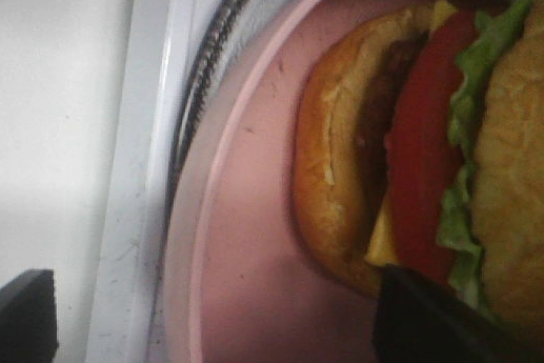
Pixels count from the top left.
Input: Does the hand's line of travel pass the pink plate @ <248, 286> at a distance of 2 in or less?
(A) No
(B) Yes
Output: B
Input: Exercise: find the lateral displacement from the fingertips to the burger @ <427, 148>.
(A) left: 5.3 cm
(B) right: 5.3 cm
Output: B
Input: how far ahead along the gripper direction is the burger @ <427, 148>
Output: 2.2 cm.
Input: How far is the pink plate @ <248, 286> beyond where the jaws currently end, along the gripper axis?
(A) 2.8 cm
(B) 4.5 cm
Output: B
